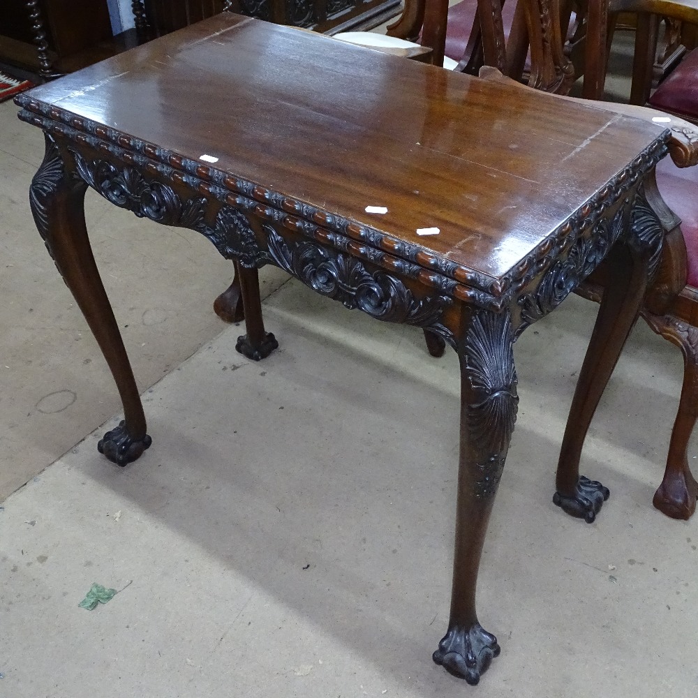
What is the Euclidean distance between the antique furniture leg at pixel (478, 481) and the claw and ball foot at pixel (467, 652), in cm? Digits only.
33.5

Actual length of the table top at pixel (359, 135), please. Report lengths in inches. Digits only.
31.4

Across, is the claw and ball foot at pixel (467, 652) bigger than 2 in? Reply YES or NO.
YES

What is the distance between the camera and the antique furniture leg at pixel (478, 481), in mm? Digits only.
1594

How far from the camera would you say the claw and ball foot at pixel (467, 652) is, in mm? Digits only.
1799

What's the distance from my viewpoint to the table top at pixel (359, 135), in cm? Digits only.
166.9

